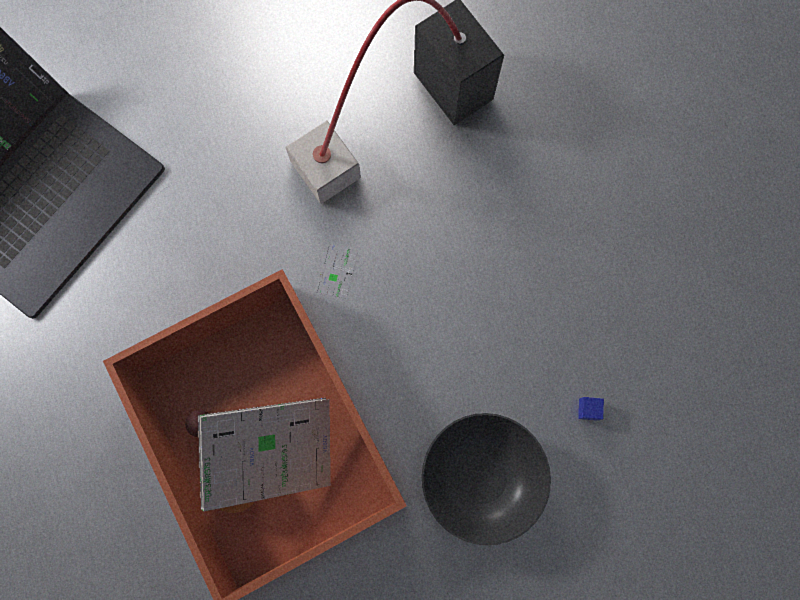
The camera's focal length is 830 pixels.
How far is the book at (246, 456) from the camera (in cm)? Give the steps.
True span ~ 20.3 cm
Endpoints: (200, 463), (329, 445)
Span in the image = sqrt((329 - 200)**2 + (463 - 445)**2) = 130 px
Depth = focal length * true span / span in the image = 830 * 20.3 / 130 = 129.6 cm
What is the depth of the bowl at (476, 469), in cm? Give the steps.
True span ~ 19.5 cm
Endpoints: (440, 433), (532, 525)
Span in the image = sqrt((532 - 440)**2 + (525 - 433)**2) = 130 px
Depth = focal length * true span / span in the image = 830 * 19.5 / 130 = 124.5 cm
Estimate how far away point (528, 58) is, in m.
1.472
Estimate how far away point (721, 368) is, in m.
1.353
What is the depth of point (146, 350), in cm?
125.8
